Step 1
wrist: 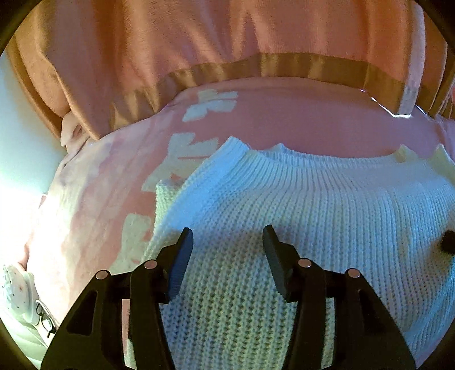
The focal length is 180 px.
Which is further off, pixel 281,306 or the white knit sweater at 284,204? white knit sweater at 284,204
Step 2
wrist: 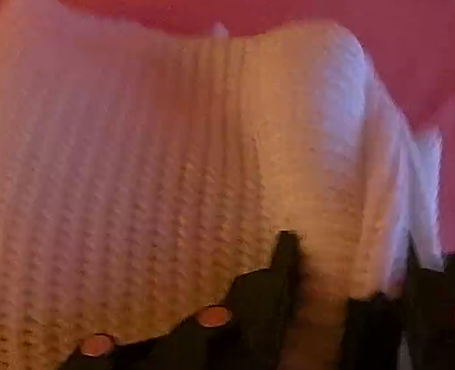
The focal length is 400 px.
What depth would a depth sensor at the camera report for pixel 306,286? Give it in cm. 10.3
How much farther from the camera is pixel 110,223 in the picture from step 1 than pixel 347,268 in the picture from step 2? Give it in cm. 8.9
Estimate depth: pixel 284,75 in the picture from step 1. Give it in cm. 28.0
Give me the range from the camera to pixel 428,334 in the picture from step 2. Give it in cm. 7.2
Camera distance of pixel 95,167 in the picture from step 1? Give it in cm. 26.2
